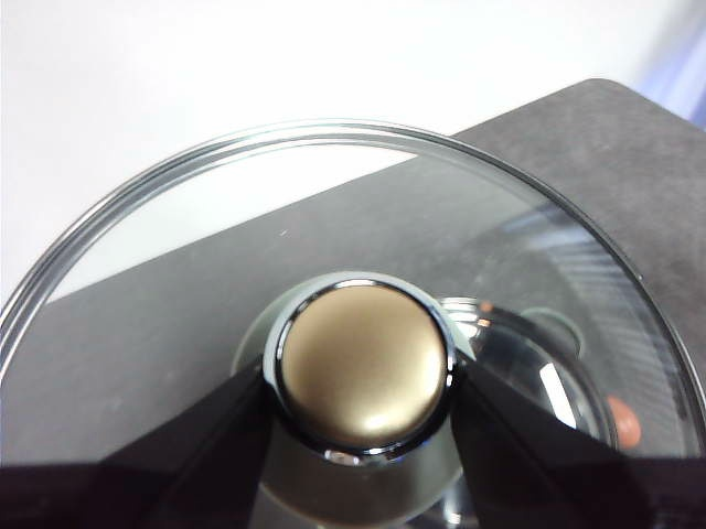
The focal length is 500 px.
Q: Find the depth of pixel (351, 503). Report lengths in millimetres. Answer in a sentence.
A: The range from the camera to pixel (351, 503) is 111 millimetres.
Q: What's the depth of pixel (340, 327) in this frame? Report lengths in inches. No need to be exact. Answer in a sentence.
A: The distance from the camera to pixel (340, 327) is 4 inches.
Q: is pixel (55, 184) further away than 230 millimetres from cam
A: yes
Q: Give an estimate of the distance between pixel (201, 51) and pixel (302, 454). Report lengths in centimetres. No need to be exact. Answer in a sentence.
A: Pixel (201, 51) and pixel (302, 454) sit about 56 centimetres from each other.
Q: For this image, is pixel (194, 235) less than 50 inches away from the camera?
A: yes
